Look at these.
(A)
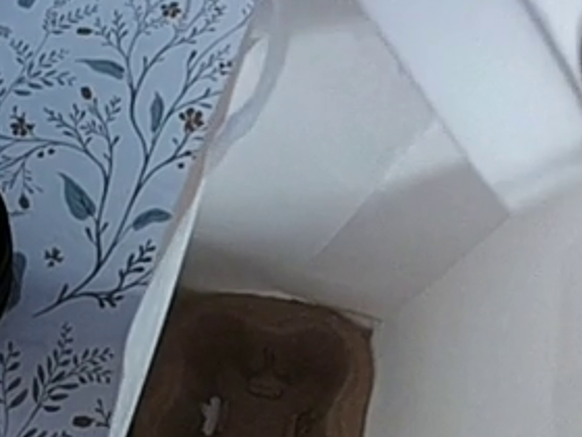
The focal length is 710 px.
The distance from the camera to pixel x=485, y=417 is 20.9cm.
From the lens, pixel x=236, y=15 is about 48.2cm away.
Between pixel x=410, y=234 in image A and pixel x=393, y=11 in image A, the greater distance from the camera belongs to pixel x=410, y=234 in image A.
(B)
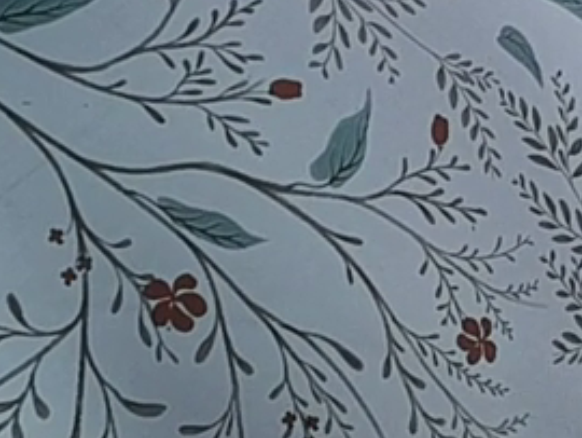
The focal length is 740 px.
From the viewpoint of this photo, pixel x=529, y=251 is 22.5cm away.
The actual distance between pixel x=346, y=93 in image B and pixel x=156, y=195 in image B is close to 6.5cm.
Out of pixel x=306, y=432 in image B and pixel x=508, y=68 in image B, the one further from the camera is pixel x=508, y=68 in image B.
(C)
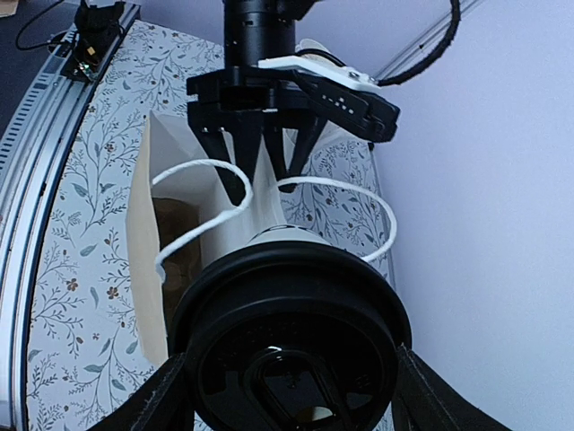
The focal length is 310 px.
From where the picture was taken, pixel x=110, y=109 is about 47.9cm away.
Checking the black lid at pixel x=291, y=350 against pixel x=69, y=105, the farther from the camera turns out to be pixel x=69, y=105.
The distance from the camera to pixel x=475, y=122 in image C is 58.1cm.
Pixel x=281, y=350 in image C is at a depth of 7.9cm.
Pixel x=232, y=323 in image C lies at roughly 7.7cm from the camera.
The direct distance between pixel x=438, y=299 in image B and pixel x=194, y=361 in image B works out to 7.3cm.
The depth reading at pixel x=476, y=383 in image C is 46.0cm.
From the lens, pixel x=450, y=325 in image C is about 55.1cm away.
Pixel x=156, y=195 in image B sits 19.0cm from the camera.
